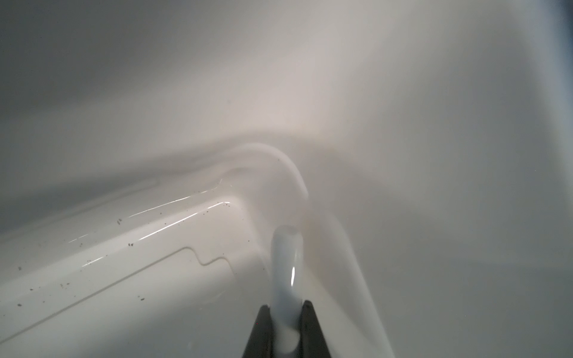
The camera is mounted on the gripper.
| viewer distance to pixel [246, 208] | 17.6 centimeters |
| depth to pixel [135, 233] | 14.6 centimeters |
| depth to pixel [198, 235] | 16.2 centimeters |
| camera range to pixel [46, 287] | 12.7 centimeters |
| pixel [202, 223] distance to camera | 16.3 centimeters |
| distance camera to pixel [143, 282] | 14.7 centimeters |
